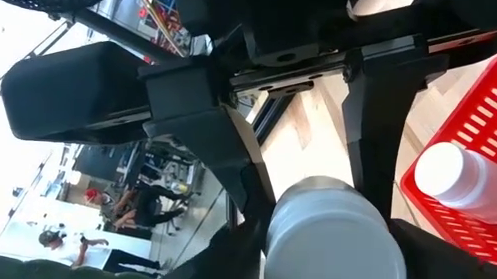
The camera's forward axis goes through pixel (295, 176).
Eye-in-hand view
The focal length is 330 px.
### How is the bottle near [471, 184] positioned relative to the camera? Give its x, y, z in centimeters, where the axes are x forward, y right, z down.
(19.9, 10.8, 0.5)

